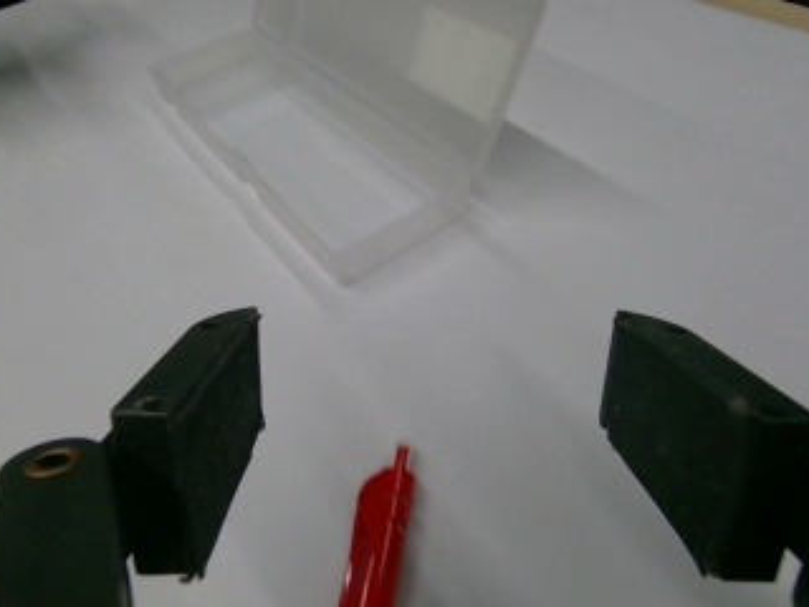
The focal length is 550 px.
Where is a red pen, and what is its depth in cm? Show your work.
Location: (385, 502)
Endpoints: (354, 522), (406, 532)
Apparent size = sqrt((406 - 354)**2 + (532 - 522)**2) = 53 px
Physical size ~ 1.5 cm
Depth = focal length * physical size / apparent size = 550 * 1.5 / 53 = 15.6 cm
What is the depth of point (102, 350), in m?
0.218
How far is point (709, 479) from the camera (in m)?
0.072
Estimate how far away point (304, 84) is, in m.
0.335
